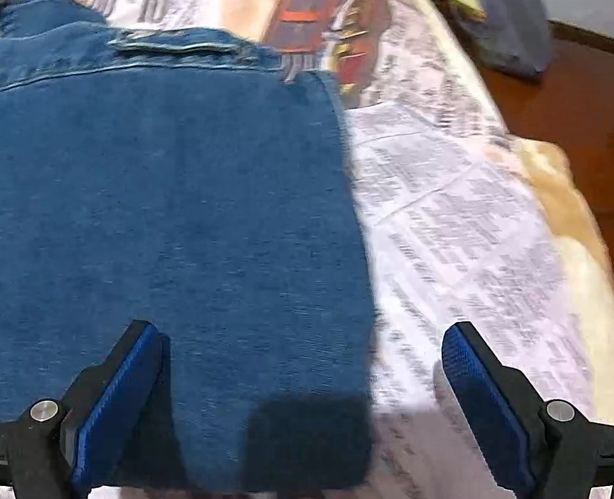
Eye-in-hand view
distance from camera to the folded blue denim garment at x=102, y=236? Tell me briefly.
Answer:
145mm, roughly.
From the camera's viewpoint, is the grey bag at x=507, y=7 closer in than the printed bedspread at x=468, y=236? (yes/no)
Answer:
No
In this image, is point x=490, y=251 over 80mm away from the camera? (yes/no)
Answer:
Yes
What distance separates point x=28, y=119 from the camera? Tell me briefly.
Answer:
Around 163mm.
